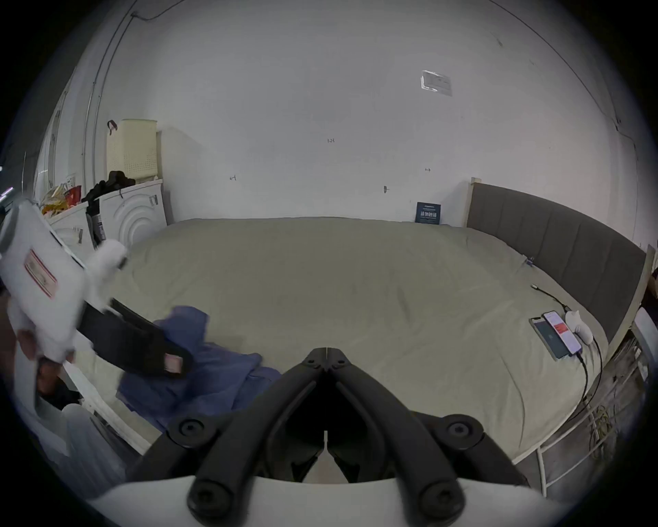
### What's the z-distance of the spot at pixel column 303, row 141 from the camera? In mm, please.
approximately 998 mm

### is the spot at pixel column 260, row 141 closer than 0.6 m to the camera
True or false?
false

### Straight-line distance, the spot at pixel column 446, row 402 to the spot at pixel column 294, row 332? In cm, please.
approximately 27.0 cm

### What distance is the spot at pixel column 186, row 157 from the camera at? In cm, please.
approximately 102.5 cm

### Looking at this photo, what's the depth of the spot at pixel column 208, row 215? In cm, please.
approximately 121.6 cm

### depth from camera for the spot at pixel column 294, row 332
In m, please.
approximately 0.324 m

